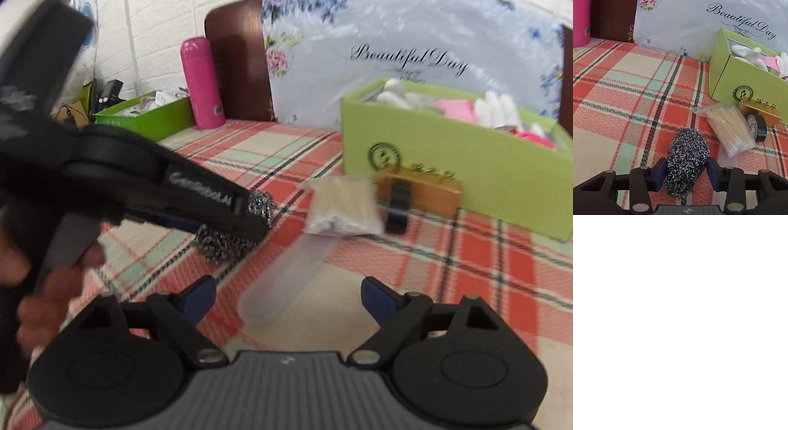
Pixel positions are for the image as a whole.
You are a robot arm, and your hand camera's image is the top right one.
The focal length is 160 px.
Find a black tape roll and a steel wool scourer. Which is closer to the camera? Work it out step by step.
Black tape roll: at (757, 127), depth ≈ 21.9 cm
Steel wool scourer: at (687, 159), depth ≈ 13.7 cm
Compare the depths: 13.7 < 21.9
Answer: steel wool scourer
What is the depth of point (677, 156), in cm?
13.7
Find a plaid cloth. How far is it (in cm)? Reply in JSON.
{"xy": [603, 105], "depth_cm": 20.0}
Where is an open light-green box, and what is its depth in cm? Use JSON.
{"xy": [765, 90], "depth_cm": 23.6}
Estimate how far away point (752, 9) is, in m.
0.26
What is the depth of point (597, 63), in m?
0.26
